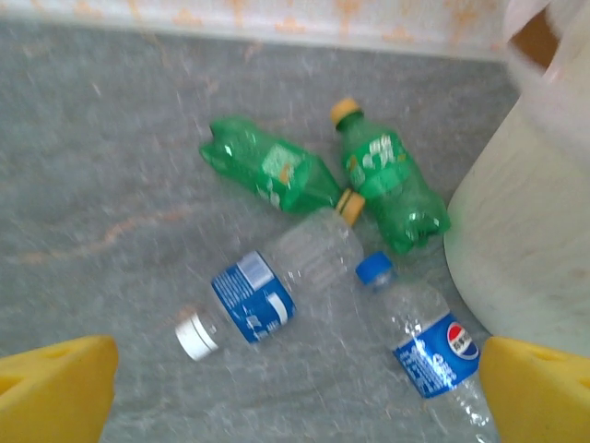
Give the along-axis distance from the fingertip plane to the cream bin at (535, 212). -> around 111 mm
Compute the lateral displacement of the blue cap at (373, 268) from the center of the fingertips. -> 63 mm right
gripper has to go left to reach the cream bin? Yes or no? -> no
Along the approach vector, what's the offset from the TCP to the white cap at (196, 338)? -> around 139 mm
find the forward offset of the blue cap at (373, 268) from the fingertips along the approach axis -> around 186 mm
